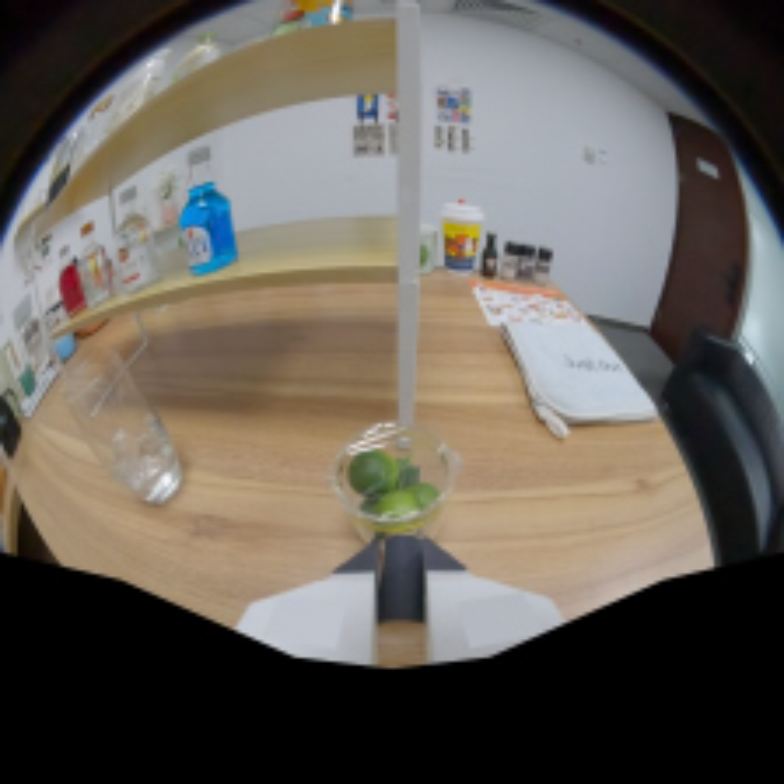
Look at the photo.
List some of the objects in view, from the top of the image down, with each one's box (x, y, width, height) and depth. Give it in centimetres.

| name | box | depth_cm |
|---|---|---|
| blue liquid bottle | [178, 147, 60, 129] | 15.2 |
| wooden shelf | [52, 217, 347, 119] | 18.6 |
| clear glass bottle | [500, 242, 18, 38] | 57.0 |
| clear glass bottle | [518, 245, 18, 39] | 54.5 |
| clear glass bottle | [536, 248, 17, 39] | 55.2 |
| white zippered pouch | [500, 322, 158, 116] | 30.9 |

